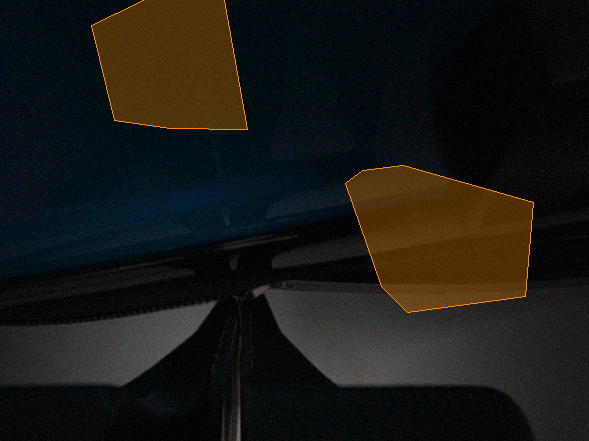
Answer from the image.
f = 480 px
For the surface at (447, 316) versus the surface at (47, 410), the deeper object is the surface at (447, 316).
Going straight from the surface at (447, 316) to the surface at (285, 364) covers 14 centimeters.
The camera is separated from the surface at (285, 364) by 9 centimeters.
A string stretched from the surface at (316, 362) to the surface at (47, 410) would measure 18 centimeters.
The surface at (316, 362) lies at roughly 21 centimeters from the camera.
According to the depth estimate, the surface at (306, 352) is 21 centimeters from the camera.
